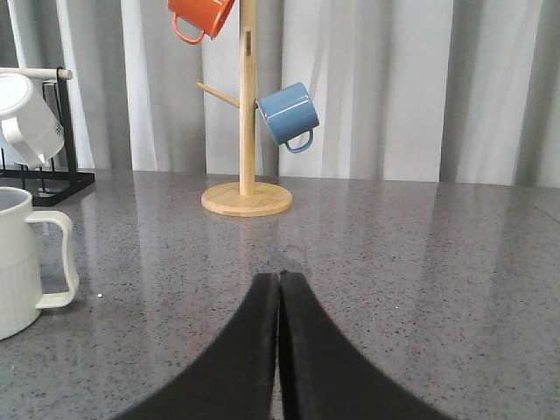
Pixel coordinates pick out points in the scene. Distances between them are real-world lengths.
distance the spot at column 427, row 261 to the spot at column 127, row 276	12.0 in
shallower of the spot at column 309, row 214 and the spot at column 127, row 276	the spot at column 127, row 276
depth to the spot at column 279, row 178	29.5 in
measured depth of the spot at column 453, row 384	11.3 in
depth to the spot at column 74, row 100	29.5 in
